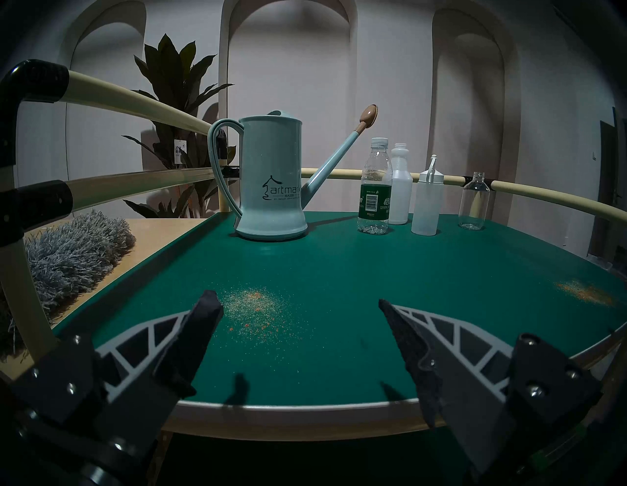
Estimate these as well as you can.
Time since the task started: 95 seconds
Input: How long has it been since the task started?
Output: It has been 95 seconds since the task started.
Input: What distance separates the watering can at (271, 184) from the camera (centimeters)?
Output: 39.3
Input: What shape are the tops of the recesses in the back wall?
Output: Rounded arches
Input: From this vantage point, how far off is point (85, 290) (centimeters)?
Output: 26.5
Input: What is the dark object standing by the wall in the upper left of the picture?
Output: A leafy plant
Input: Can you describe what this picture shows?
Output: A two-fingered gripper faces a green tabletop holding a pale-blue watering can, several bottles and two patches of scattered crumbs.
Input: is point (311, 363) further away than 29 cm from cam
Output: No.
